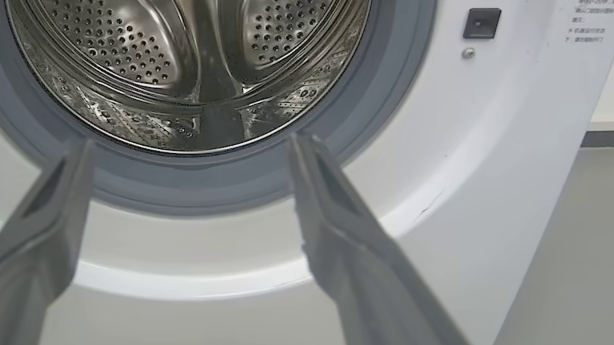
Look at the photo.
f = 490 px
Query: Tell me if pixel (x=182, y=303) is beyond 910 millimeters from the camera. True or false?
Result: false
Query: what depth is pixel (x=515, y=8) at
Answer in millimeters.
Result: about 369 millimeters
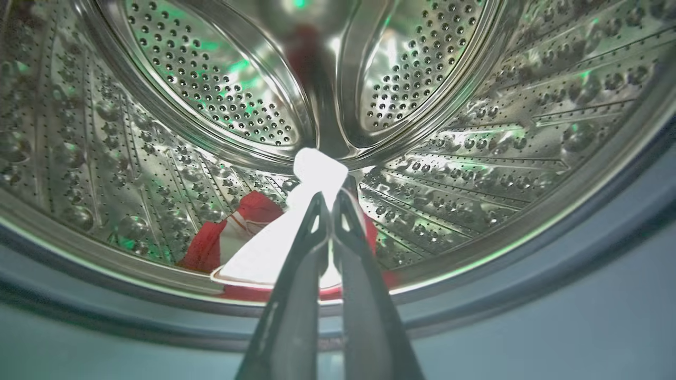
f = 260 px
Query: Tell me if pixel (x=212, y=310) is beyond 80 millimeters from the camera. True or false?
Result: true
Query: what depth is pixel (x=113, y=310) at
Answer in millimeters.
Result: about 153 millimeters
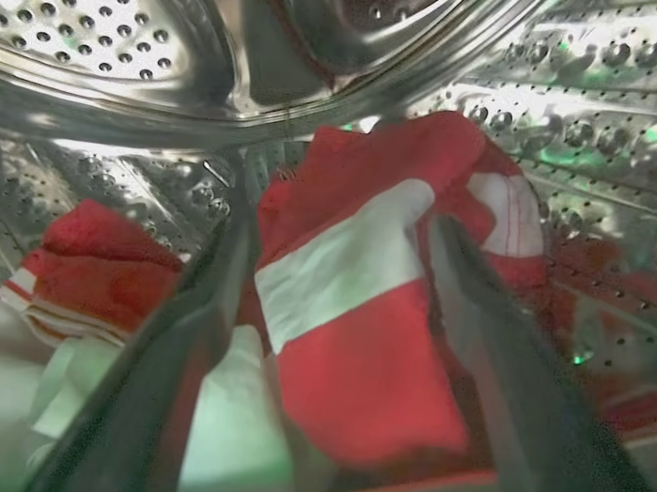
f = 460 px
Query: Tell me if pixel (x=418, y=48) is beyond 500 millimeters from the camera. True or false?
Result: false
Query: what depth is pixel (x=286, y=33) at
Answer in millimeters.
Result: about 304 millimeters
